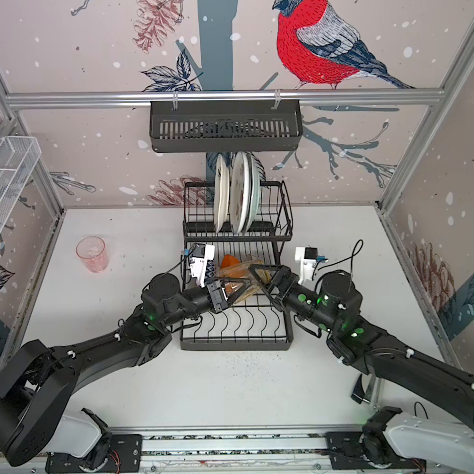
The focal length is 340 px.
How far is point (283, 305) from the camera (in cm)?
70.7
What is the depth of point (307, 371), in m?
0.86
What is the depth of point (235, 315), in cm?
94.4
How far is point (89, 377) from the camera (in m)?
0.50
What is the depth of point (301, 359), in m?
0.89
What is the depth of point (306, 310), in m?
0.68
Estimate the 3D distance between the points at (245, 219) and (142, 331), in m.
0.34
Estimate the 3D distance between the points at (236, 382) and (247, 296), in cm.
25.4
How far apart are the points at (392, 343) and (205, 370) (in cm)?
46.0
